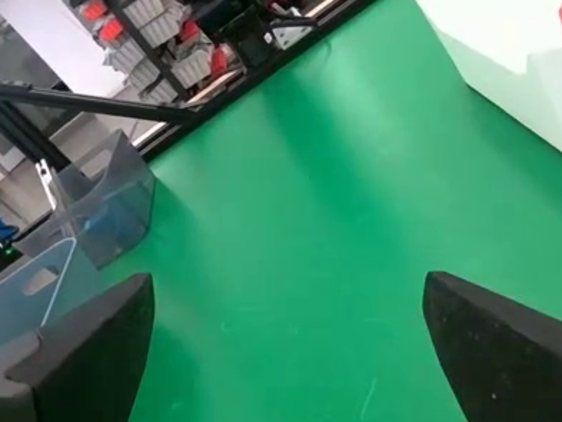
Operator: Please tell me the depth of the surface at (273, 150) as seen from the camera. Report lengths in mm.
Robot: Approx. 481 millimeters.
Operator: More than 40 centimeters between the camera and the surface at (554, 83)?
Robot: No.
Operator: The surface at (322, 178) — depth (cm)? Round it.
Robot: Approx. 39 centimeters.
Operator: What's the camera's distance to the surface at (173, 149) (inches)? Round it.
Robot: Approx. 27 inches.
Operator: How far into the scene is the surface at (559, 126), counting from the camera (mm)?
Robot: Approx. 236 millimeters.
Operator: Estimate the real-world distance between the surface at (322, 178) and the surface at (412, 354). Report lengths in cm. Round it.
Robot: Approx. 19 centimeters.
